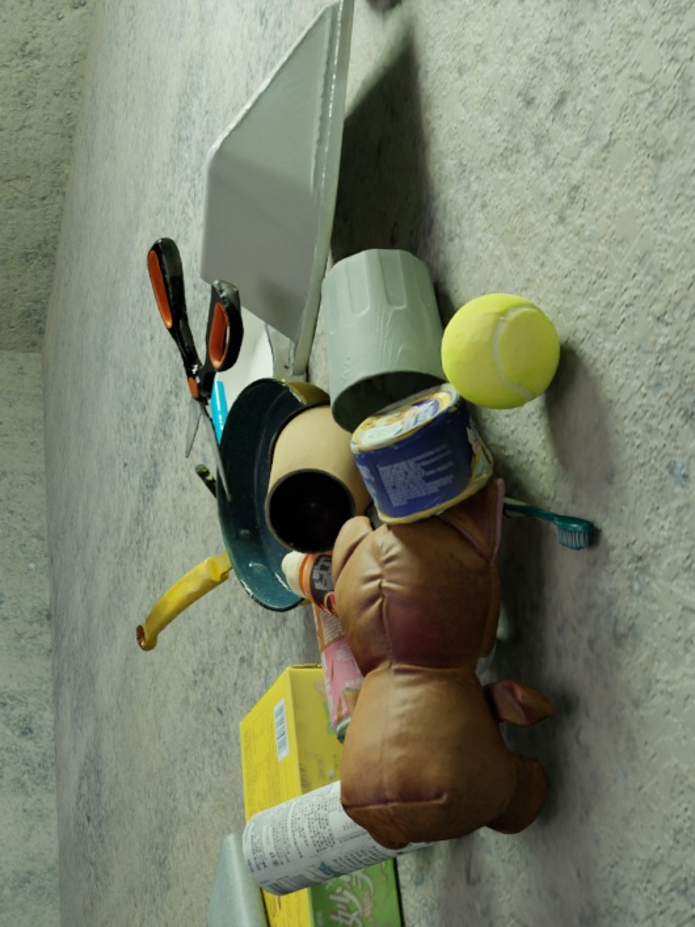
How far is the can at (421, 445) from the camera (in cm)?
71.5
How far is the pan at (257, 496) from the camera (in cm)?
106.7
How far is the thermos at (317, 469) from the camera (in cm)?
85.3
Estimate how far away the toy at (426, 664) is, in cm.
69.1
